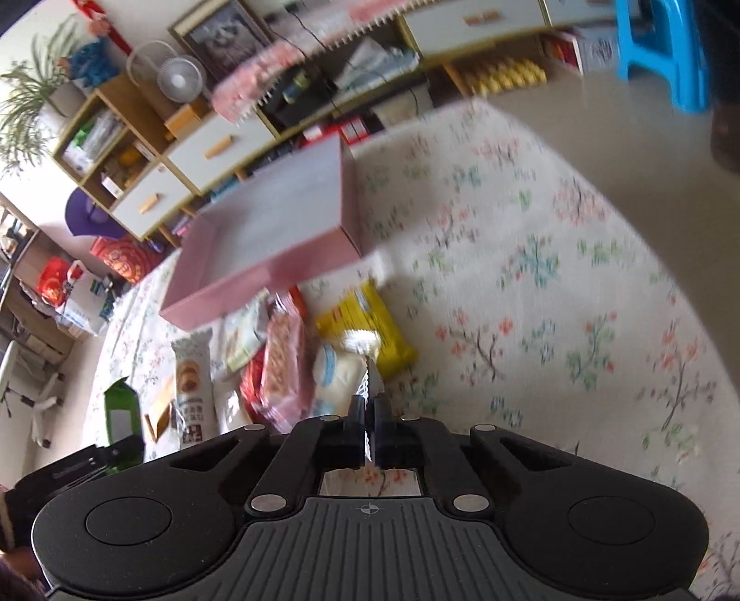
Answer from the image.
**Estimate how far from the lens point (x=538, y=285) is. Round it.**
Maybe 22 centimeters.

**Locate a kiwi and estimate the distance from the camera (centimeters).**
I'd need a view that shows the kiwi, and this one doesn't.

**Locate a small fan with one point.**
(x=178, y=81)

**Point to the pink box.**
(x=277, y=231)

**am i right that point (x=311, y=150) is further from camera than point (x=404, y=483)
True or false?**
true

**Tell me the distance from the camera to the drawer cabinet at pixel (x=208, y=153). Round it.**
Estimated at 99 centimeters.

